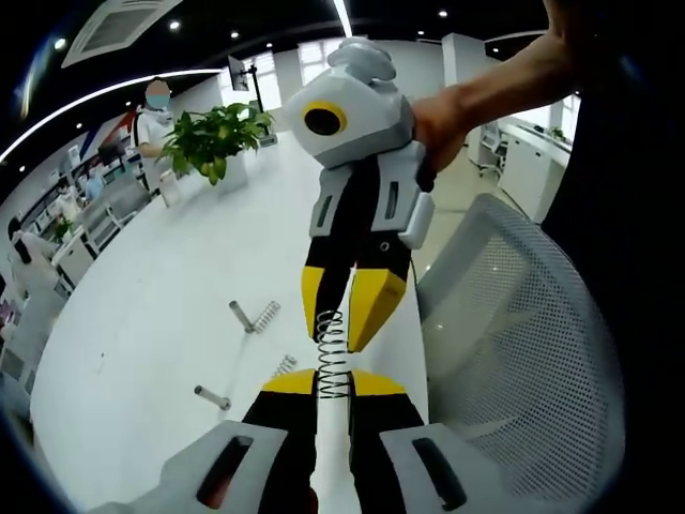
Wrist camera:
The distance from the camera to the spot at pixel 308,80 minus the distance to the spot at pixel 402,348 comes out to 3775 mm.
Seen from the camera, of the spot at pixel 242,107 and the spot at pixel 398,230 the further one is the spot at pixel 242,107.
The distance between the lens and the spot at pixel 335,431 is 187 mm.
The spot at pixel 376,353 lies at a distance from the spot at pixel 242,107 of about 720 mm.
